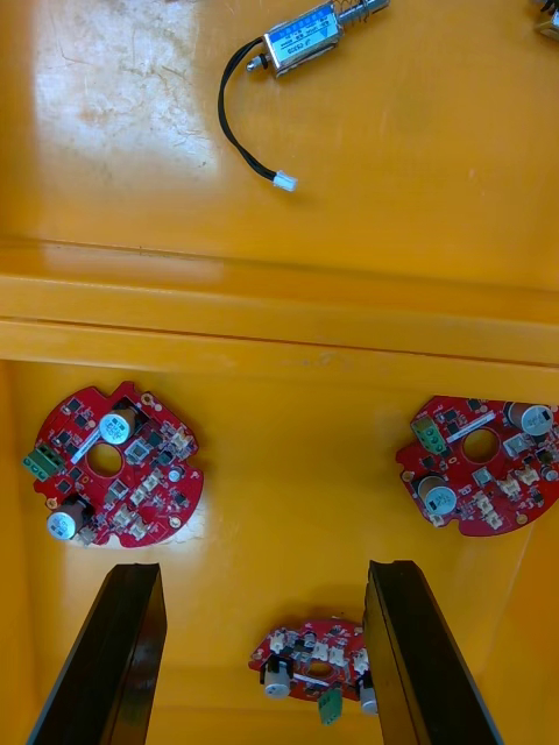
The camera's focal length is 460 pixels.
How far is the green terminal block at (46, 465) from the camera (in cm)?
22.3
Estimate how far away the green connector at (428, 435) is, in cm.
24.1
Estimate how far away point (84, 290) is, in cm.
15.6
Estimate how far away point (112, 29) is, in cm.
18.6
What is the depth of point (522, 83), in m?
0.197
